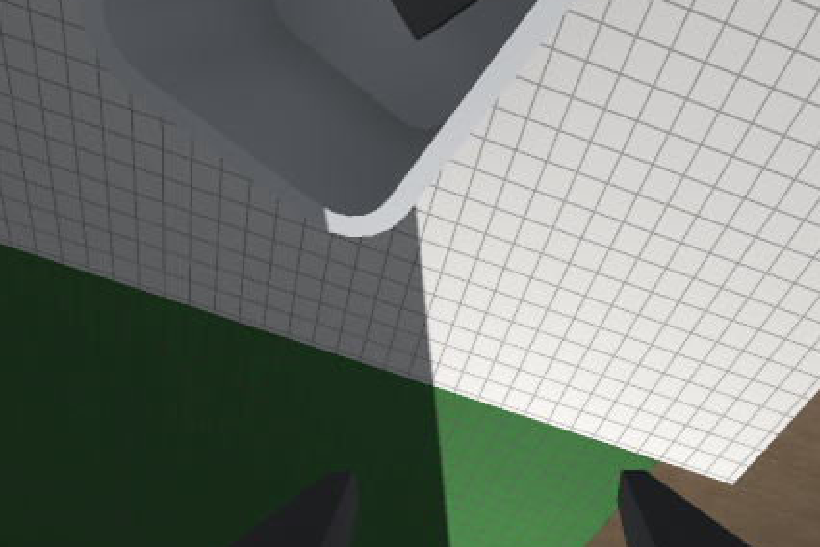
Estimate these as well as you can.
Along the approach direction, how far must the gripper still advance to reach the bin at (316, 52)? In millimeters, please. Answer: Approximately 144 millimetres.
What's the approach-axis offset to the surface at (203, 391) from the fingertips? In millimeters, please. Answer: Approximately 181 millimetres.
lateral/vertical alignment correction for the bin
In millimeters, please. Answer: Left 61 millimetres and up 63 millimetres.
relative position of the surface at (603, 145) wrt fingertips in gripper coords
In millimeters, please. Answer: Right 44 millimetres, up 31 millimetres and forward 139 millimetres.
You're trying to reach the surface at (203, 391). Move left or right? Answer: Left.
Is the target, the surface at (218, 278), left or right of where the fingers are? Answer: Left.
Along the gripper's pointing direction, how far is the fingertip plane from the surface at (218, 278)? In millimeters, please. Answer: Approximately 168 millimetres.
